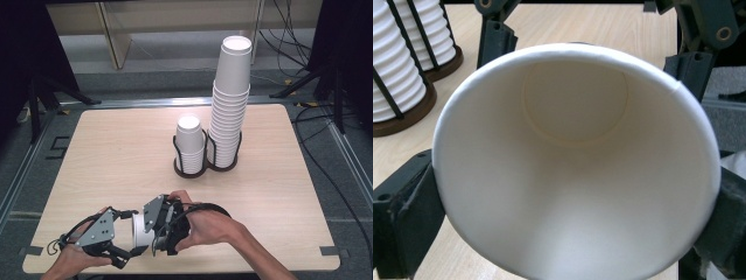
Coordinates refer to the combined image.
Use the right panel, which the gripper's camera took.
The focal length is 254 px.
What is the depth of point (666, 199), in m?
0.08
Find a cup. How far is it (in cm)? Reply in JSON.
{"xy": [577, 162], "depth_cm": 11.4}
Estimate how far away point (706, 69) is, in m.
0.09
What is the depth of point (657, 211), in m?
0.08
